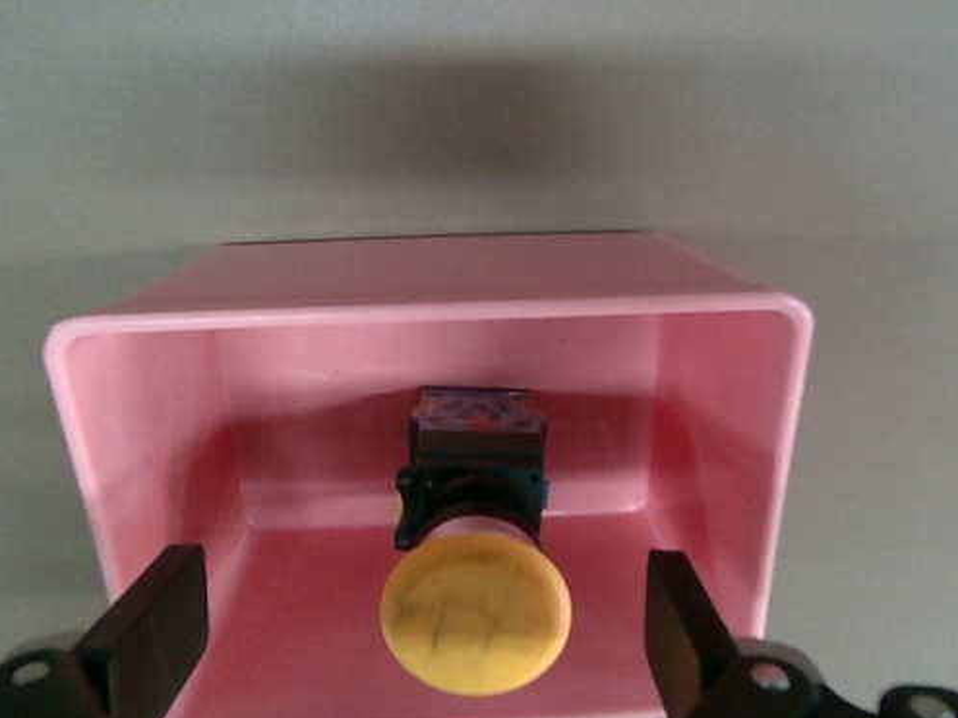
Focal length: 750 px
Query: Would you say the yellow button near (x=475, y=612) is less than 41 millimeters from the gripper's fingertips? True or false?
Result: True.
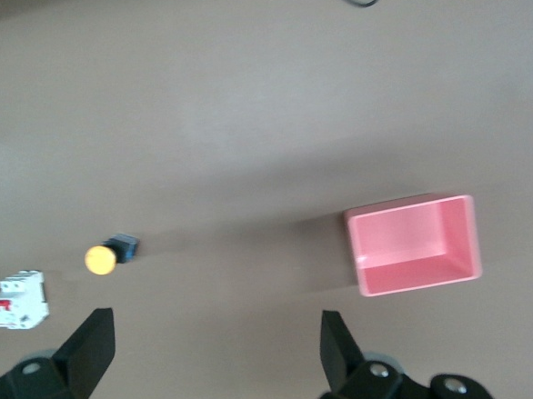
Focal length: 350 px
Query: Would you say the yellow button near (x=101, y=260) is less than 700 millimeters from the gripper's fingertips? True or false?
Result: True.
